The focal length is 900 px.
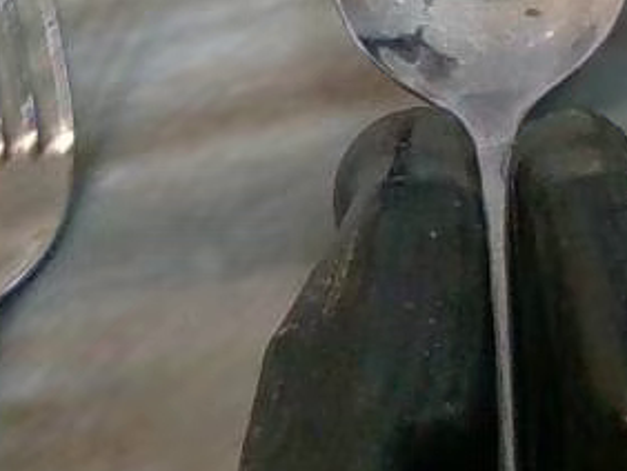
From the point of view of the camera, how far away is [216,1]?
0.15m

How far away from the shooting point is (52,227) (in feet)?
0.45

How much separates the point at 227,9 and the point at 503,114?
0.06 m

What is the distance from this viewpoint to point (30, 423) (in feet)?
0.39

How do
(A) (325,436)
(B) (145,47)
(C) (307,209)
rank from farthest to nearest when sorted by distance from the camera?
(B) (145,47) > (C) (307,209) > (A) (325,436)

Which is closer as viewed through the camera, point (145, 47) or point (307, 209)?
point (307, 209)

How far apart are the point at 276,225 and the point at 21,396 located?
38 millimetres

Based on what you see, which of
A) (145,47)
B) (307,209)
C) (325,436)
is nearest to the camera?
(325,436)

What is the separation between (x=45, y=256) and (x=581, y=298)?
87 mm

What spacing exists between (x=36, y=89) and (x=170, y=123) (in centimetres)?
3.0

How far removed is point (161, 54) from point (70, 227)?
1.26 inches

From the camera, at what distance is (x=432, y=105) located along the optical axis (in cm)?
11.4

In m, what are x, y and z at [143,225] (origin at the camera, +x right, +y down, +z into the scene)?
(-0.023, -0.002, 0.130)

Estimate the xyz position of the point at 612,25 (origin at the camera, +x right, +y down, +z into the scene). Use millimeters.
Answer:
(38, -27, 109)

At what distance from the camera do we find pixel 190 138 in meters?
0.13

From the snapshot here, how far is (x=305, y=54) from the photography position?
0.436 ft

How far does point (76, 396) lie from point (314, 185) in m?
0.04

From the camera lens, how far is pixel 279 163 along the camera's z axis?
124 mm

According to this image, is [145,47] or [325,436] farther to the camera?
[145,47]

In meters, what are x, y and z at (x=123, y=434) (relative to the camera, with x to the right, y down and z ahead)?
(-0.022, 0.023, 0.113)

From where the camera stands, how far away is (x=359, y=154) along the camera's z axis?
0.350 feet

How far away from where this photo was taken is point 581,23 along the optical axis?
110 mm
